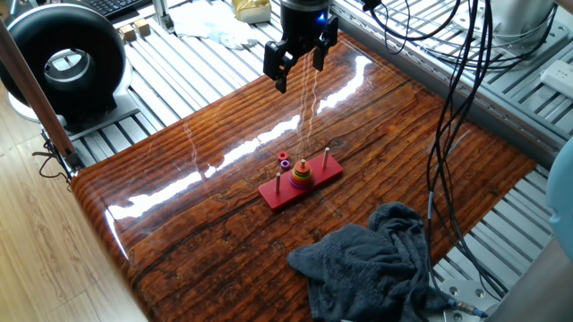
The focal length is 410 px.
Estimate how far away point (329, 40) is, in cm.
72.9
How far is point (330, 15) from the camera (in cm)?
69.1
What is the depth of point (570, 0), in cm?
35.1
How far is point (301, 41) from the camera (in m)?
0.660
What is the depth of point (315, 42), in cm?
67.7
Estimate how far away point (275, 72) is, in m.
0.665
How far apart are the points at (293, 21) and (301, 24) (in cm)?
1.3
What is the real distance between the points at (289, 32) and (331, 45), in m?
0.118
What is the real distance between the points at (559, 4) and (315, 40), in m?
0.366
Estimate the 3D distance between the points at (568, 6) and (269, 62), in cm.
40.4
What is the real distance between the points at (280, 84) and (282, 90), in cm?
1.5
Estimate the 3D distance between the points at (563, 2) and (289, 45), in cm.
37.7
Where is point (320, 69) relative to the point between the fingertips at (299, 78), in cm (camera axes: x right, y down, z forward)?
3.9, -1.8, 1.0
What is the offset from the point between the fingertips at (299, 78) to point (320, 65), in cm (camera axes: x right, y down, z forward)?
3.8, -2.4, 0.7
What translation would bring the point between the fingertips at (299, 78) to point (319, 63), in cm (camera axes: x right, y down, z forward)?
3.6, -2.8, 0.5
